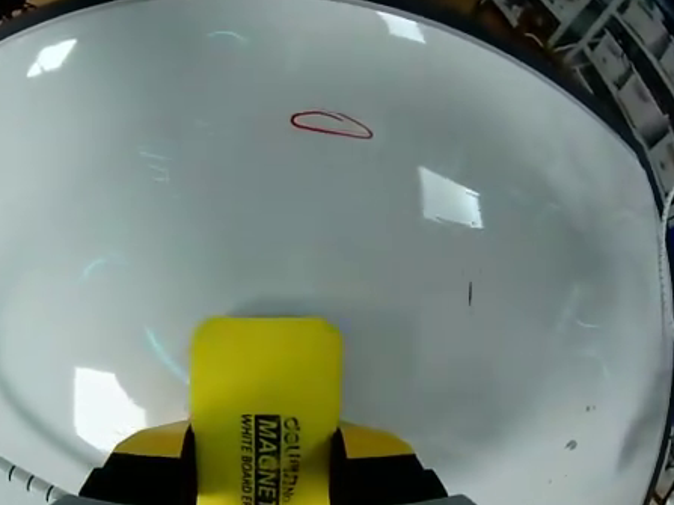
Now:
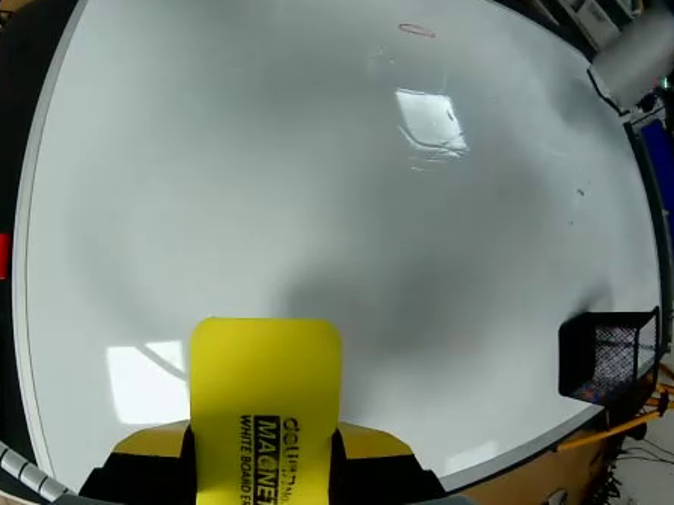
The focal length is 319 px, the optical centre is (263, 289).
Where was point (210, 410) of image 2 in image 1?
moved
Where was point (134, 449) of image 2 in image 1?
on the gripper
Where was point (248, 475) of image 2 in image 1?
moved
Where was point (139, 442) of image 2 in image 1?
on the gripper
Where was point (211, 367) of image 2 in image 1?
moved
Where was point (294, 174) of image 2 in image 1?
[10, 431]
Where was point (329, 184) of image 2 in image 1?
[42, 460]
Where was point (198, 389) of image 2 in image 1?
moved
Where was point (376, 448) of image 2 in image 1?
on the gripper
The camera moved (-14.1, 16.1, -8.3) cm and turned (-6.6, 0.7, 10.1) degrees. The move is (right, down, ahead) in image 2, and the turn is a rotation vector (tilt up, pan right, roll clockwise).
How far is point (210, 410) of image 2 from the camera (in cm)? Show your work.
Same point in image 1: it moved, so can't triangulate
Depth: about 9.0 cm
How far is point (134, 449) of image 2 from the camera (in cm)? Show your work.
Same point in image 1: it moves with the camera, so can't triangulate
Depth: about 7.6 cm
